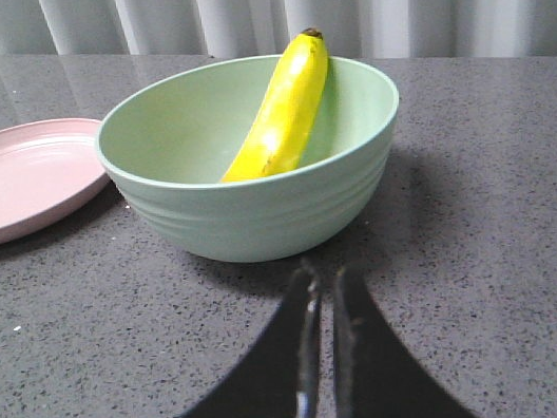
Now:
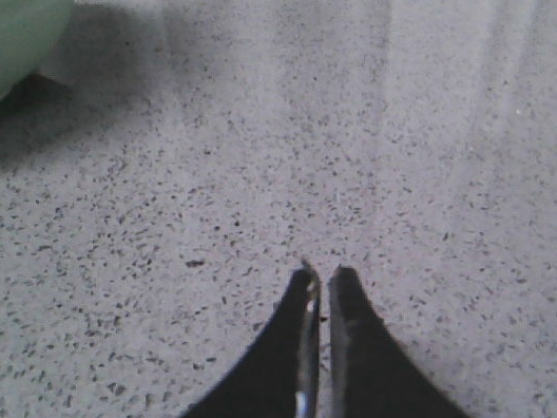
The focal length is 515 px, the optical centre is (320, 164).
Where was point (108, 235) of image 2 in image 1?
hidden
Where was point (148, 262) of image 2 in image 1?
hidden
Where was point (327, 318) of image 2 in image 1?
moved
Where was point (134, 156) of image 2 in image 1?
[417, 307]
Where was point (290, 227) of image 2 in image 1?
[546, 409]
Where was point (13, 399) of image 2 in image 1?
out of view
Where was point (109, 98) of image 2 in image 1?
[394, 244]
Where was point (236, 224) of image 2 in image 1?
[501, 394]
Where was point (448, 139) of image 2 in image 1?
out of view
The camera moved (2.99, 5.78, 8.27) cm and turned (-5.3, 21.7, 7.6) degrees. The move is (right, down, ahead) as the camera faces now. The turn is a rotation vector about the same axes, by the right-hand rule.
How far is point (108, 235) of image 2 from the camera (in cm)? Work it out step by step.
In image 1: hidden, so can't triangulate
Depth ≈ 18.8 cm
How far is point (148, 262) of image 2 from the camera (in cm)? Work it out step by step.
In image 1: hidden, so can't triangulate
Depth ≈ 17.7 cm
